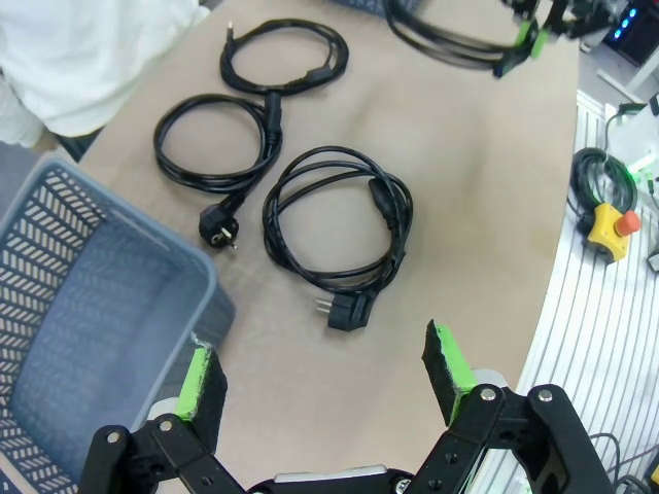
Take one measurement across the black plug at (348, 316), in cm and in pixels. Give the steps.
Actual size ≈ 3.4 cm
Endpoints: (347, 294), (349, 331)
Apparent size = √((349 - 347)² + (331 - 294)²) = 37 px
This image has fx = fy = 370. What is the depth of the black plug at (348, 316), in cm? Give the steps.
Distance from the camera = focal length × actual size / apparent size = 370 × 3.4 / 37 = 34.0 cm
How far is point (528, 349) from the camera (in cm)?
36.4
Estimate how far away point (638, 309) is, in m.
0.53
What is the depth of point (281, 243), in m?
0.37
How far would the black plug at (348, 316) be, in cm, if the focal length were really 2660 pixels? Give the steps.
Distance from the camera = focal length × actual size / apparent size = 2660 × 3.4 / 37 = 244.4 cm
